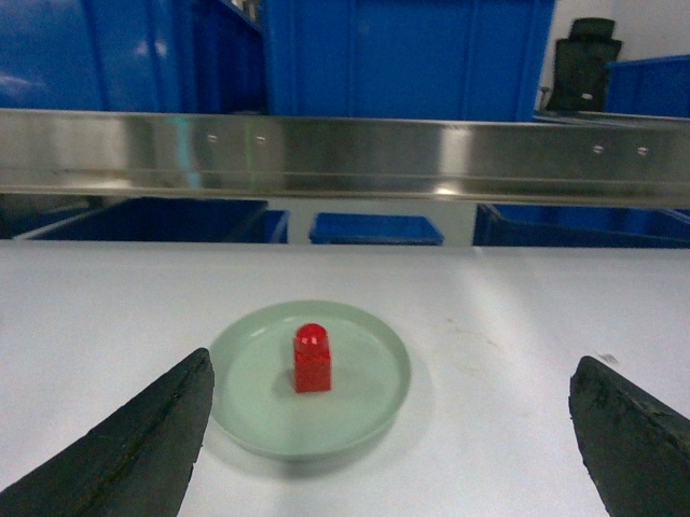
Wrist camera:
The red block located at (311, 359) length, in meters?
0.059 meters
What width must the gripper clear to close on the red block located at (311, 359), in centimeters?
3.0 centimeters
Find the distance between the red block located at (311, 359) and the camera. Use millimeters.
341 millimeters
